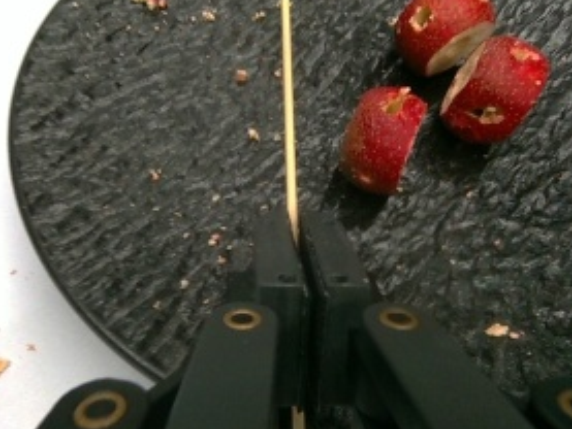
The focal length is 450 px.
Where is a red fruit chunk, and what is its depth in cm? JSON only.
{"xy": [389, 114], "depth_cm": 11.6}
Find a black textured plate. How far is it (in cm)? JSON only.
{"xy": [525, 238], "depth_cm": 12.7}
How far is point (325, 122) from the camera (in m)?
0.149
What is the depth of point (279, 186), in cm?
13.6
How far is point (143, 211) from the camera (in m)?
0.124
